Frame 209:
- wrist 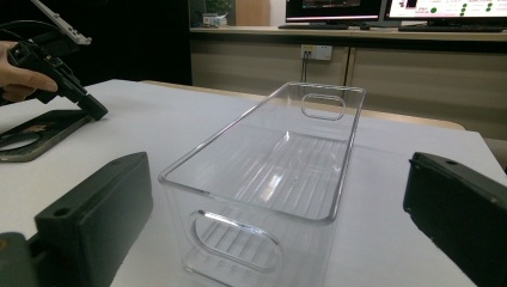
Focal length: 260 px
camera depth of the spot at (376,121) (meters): 0.407
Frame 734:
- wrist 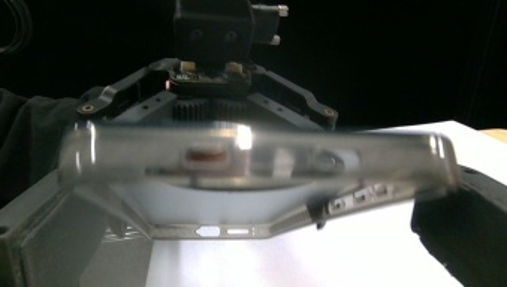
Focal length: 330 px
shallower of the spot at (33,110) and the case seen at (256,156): case seen at (256,156)
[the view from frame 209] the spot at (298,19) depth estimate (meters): 1.785
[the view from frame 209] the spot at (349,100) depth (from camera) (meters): 0.324
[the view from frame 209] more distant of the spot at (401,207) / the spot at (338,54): spot at (338,54)
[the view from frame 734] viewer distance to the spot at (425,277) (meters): 0.282
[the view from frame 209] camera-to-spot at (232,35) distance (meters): 1.438
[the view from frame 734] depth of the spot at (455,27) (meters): 1.300
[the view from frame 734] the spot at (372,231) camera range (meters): 0.337
